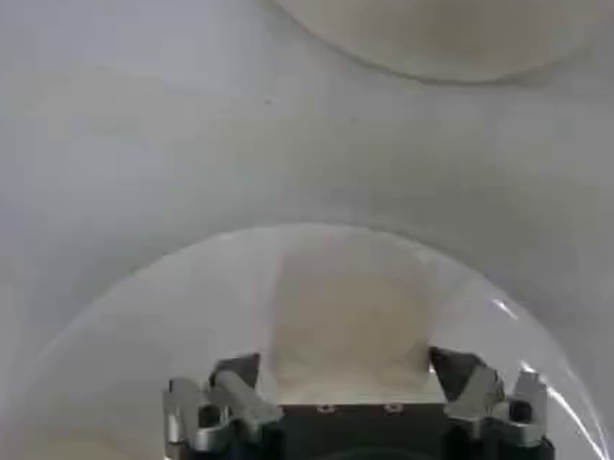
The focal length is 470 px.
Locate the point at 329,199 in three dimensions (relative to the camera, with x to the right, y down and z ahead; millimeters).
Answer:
(12, -16, 259)

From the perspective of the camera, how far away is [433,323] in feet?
0.750

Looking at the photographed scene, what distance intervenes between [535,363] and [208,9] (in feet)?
0.867

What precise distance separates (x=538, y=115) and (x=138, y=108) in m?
0.233

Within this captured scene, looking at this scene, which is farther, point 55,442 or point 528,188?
point 528,188

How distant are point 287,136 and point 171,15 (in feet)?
0.326

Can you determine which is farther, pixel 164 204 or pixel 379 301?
pixel 164 204

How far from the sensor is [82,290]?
0.242 metres

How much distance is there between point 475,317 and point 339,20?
17.8cm

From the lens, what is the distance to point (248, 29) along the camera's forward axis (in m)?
0.279

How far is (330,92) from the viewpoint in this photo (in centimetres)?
27.4

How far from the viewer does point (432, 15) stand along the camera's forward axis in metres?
0.261

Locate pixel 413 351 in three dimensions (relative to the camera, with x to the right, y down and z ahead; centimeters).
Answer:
(5.3, 6.1, 22.9)

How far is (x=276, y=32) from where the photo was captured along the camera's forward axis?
27.9 centimetres

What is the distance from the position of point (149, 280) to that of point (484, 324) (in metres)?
0.163

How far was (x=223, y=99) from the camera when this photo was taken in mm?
269

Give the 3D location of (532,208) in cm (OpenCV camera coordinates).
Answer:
(13.1, -1.2, 26.6)

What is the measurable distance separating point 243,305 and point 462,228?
0.422ft

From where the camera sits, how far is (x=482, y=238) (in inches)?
10.23

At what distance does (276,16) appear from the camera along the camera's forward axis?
0.282m

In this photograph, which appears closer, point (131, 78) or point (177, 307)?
point (177, 307)
